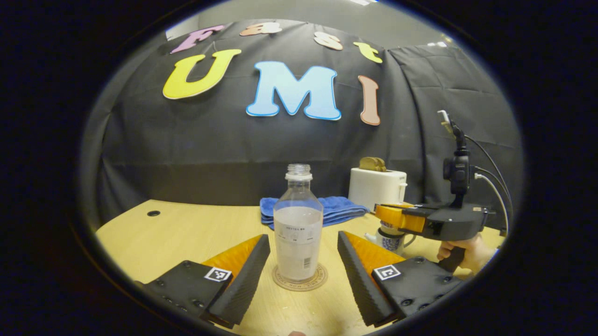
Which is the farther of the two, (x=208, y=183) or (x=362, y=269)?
(x=208, y=183)

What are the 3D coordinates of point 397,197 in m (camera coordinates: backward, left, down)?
(-0.397, -0.313, 0.094)

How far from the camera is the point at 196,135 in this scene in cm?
43.9

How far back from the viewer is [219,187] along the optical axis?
0.474 m

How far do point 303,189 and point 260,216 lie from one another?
0.307 meters

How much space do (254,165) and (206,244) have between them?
0.332m

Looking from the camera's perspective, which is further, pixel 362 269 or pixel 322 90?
pixel 322 90

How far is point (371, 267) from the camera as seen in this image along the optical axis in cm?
6.7

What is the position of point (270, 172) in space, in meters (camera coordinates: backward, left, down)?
(-0.503, 0.099, 0.005)

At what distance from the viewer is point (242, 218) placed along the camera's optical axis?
383mm

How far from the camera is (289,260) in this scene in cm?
15.0

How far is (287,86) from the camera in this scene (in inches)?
18.56

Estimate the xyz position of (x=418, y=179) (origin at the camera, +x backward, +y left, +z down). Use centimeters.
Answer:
(-57.5, -59.5, 4.4)

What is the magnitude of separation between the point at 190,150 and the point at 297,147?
0.403m

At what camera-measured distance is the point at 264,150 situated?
1.615 ft

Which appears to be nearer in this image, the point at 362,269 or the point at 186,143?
the point at 362,269

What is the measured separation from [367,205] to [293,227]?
40.0cm

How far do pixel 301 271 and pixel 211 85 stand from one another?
0.680 m

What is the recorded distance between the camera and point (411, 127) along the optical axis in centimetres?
58.1

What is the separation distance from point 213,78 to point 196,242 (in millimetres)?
635

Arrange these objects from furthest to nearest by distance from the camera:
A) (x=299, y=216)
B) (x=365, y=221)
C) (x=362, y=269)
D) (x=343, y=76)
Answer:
1. (x=343, y=76)
2. (x=365, y=221)
3. (x=299, y=216)
4. (x=362, y=269)

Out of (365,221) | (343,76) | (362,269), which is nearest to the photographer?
(362,269)

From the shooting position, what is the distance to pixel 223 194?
1.563 ft
